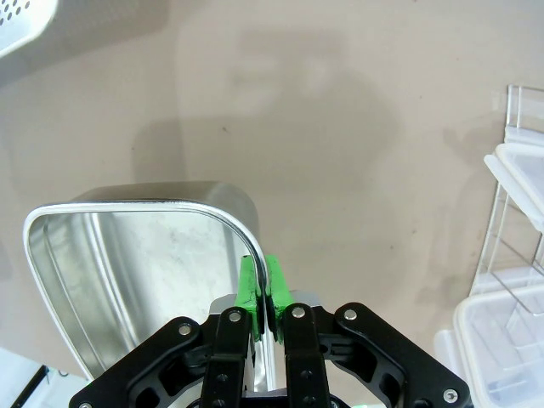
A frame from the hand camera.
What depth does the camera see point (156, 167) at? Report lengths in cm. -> 25.3 centimetres
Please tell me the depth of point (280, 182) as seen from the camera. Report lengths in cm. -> 25.2 centimetres
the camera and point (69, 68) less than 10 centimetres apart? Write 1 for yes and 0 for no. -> 0
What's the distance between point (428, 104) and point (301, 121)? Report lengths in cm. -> 10.9 centimetres
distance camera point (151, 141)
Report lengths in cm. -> 24.5 centimetres
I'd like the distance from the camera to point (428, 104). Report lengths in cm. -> 22.4 centimetres
